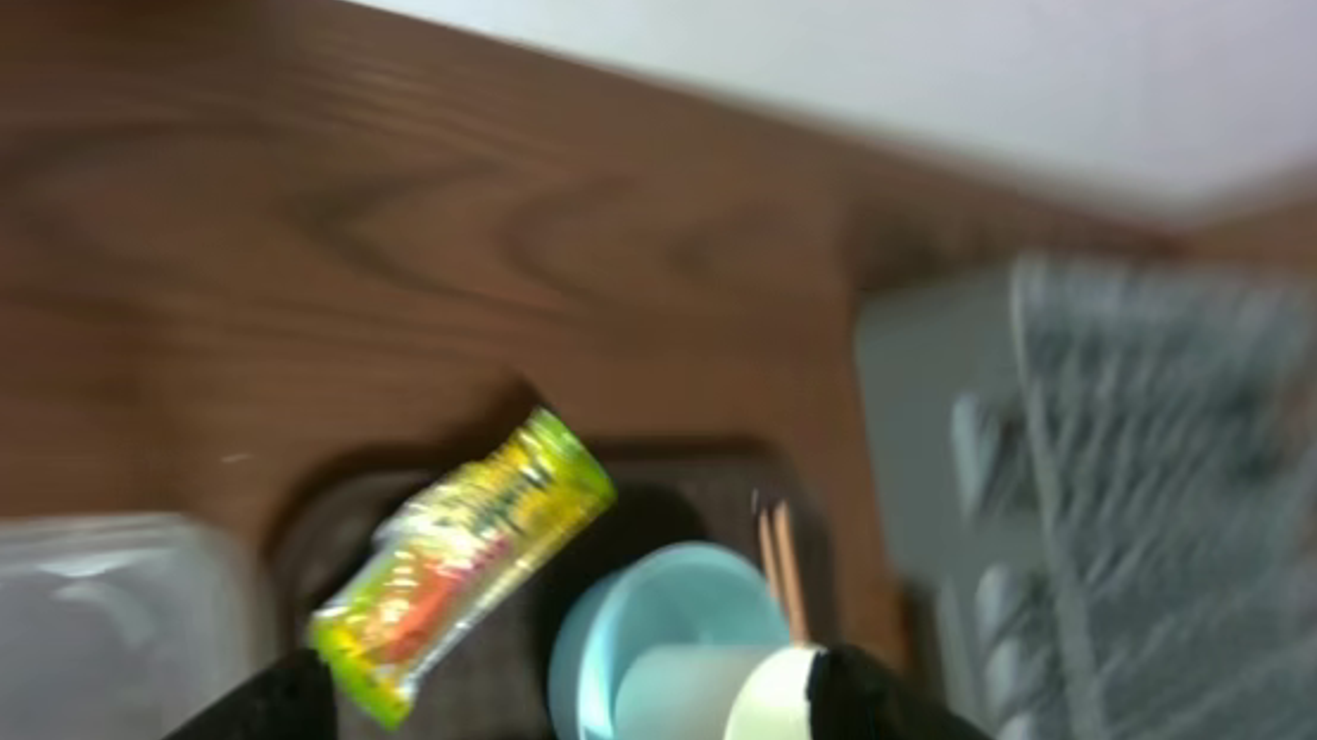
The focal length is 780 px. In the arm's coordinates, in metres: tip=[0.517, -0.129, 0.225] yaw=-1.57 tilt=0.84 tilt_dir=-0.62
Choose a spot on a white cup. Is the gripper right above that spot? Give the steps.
White cup: at (711, 707)
Where the gripper would land: (228, 604)
Error right in the picture ≈ 0.162 m
Error up in the picture ≈ -0.038 m
Picture right, in the arm's axes = (cos(yaw), sin(yaw)) = (cos(-1.57), sin(-1.57)) = (0.001, -1.000)
Picture up, in the arm's axes = (-sin(yaw), cos(yaw)) = (1.000, 0.001)
Move = error right · picture right + error up · picture up = 0.162 · (0.001, -1.000) + (-0.038) · (1.000, 0.001) = (-0.038, -0.162) m
New position = tip + move = (0.517, -0.129) + (-0.038, -0.162) = (0.479, -0.291) m
Distance to move = √((-0.038)² + (-0.162)²) = 0.166 m
Lined up (within 0.02 m)? 0.166 ≥ 0.02, so no
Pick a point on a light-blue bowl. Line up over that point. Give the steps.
Light-blue bowl: at (690, 598)
Where the gripper would land: (228, 604)
Error right in the picture ≈ 0.208 m
Error up in the picture ≈ 0.000 m
Picture right, in the arm's axes = (cos(yaw), sin(yaw)) = (cos(-1.57), sin(-1.57)) = (0.001, -1.000)
Picture up, in the arm's axes = (-sin(yaw), cos(yaw)) = (1.000, 0.001)
Move = error right · picture right + error up · picture up = 0.208 · (0.001, -1.000) + 0.000 · (1.000, 0.001) = (0.000, -0.208) m
New position = tip + move = (0.517, -0.129) + (0.000, -0.208) = (0.517, -0.337) m
Distance to move = √(0.000² + (-0.208)²) = 0.208 m
Lined up before moving (within 0.02 m)? 0.208 ≥ 0.02, so no
